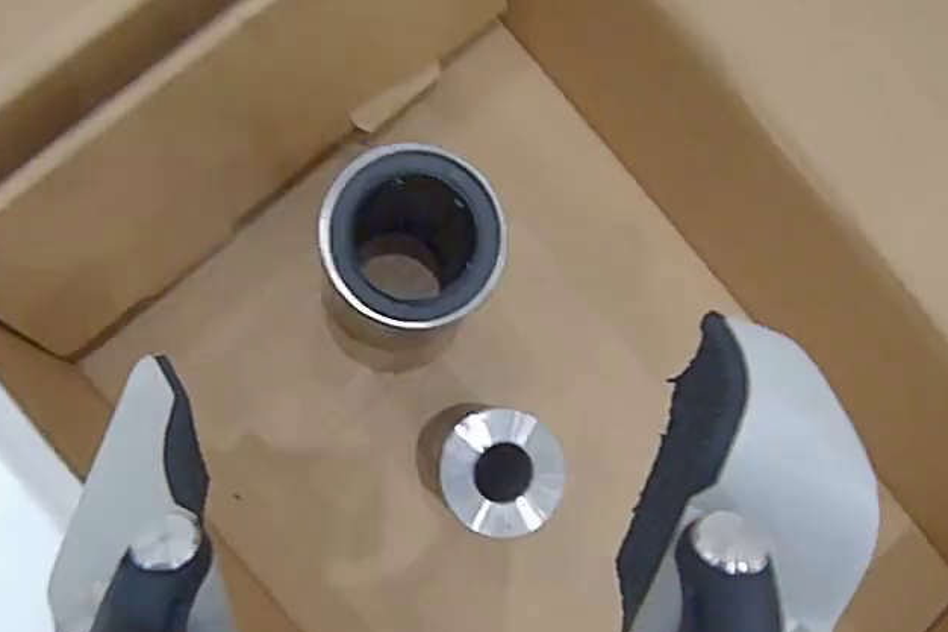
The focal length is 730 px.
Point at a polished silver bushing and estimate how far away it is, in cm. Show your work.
Position in the image: (464, 493)
Edges: (435, 473), (565, 473)
Apparent span = 565 − 435 = 130 px
Physical span ≈ 3.8 cm
Distance from the camera = focal length × physical span ÷ apparent span = 730 × 3.8 ÷ 130 = 21.3 cm
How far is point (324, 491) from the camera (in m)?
0.26
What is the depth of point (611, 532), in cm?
26.1
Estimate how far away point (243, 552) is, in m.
0.25
